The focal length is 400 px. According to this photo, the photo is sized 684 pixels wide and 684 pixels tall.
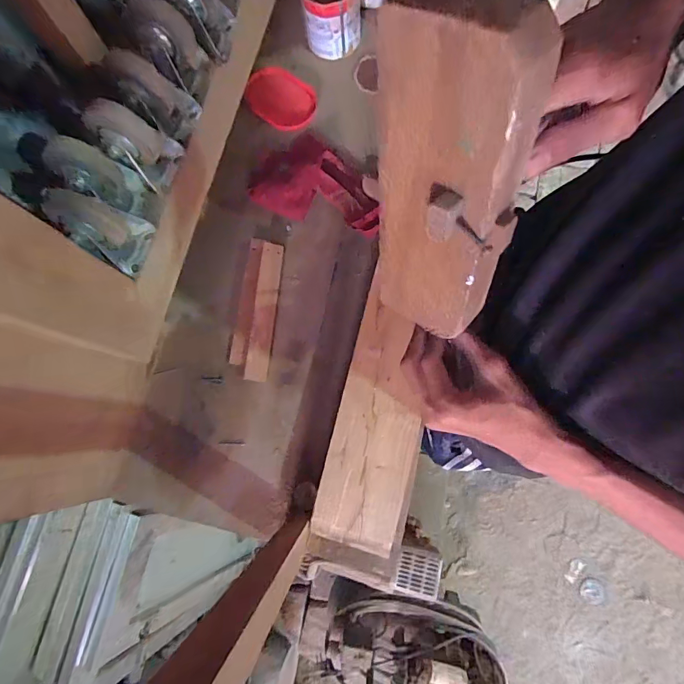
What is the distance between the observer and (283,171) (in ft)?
2.395

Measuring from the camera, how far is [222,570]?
104.3 centimetres

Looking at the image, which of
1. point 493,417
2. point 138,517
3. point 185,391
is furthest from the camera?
point 138,517

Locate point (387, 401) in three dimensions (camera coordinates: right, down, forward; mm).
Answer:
(65, 85, 580)

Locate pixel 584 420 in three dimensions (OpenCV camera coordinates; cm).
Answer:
(19.4, 6.3, 32.0)

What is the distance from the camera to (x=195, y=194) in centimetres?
56.0

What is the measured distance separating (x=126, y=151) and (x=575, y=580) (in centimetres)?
165.2

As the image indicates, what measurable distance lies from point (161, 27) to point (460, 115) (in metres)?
0.432

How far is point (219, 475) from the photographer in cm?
61.4

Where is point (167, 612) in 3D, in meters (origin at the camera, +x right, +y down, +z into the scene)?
(-0.369, 0.574, 0.851)

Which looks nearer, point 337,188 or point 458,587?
point 337,188

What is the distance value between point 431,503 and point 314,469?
923 millimetres

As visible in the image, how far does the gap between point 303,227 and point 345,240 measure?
0.078m

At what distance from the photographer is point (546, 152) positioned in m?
0.235

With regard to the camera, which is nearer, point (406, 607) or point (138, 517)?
point (138, 517)

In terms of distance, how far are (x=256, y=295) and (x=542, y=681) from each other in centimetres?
150.3

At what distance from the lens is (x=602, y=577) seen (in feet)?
4.306

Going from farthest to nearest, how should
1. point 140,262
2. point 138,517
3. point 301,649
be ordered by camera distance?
point 301,649
point 138,517
point 140,262

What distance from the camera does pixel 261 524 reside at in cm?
59.1

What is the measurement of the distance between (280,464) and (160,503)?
0.615 ft

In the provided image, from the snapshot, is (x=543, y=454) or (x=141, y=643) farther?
(x=141, y=643)

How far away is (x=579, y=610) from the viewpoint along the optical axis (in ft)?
4.250

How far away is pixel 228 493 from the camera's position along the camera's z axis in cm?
60.7
